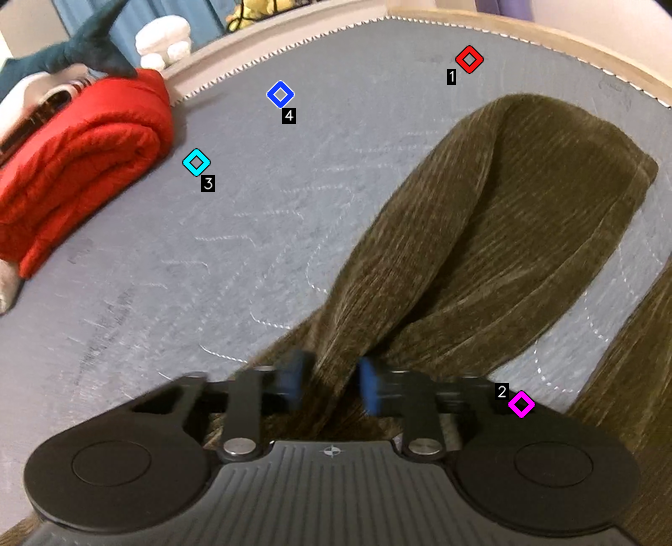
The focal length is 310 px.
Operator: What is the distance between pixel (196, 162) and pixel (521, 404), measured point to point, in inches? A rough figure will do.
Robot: 22 inches
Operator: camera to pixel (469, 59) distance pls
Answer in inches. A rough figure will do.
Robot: 18 inches
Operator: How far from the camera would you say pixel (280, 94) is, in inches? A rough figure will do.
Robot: 22 inches
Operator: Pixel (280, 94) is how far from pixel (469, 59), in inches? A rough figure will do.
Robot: 15 inches
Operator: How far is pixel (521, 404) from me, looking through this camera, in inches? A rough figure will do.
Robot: 3 inches
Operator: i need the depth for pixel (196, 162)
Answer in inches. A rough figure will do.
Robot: 19 inches
